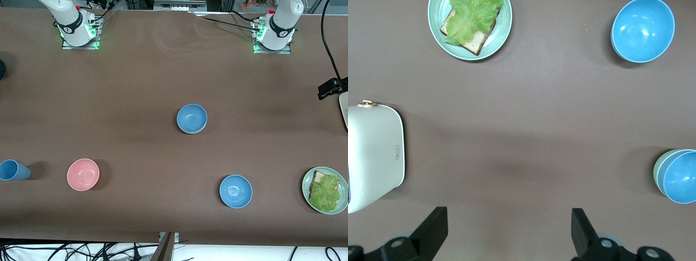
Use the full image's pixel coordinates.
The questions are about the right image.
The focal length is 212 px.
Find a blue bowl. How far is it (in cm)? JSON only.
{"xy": [683, 178], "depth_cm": 55.6}
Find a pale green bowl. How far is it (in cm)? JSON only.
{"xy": [657, 173], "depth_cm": 53.2}
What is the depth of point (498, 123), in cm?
55.5
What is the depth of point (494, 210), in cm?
60.9
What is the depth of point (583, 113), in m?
0.544
